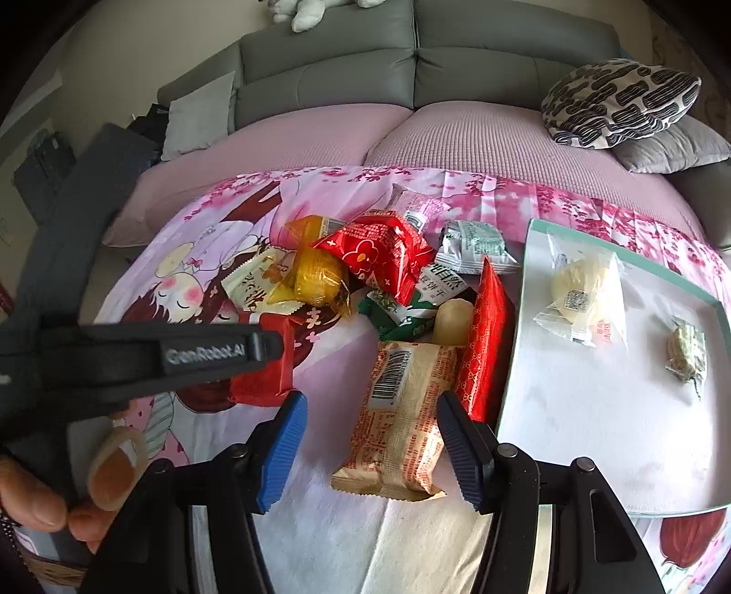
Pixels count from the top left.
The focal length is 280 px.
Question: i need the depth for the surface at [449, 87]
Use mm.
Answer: About 628 mm.

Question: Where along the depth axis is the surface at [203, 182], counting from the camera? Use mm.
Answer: About 558 mm.

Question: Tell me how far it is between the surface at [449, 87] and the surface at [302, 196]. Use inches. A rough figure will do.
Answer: About 29 in.

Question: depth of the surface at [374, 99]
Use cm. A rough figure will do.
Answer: About 73 cm.

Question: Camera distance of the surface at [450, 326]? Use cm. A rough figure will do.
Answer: About 17 cm.

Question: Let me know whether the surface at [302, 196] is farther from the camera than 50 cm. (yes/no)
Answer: No.

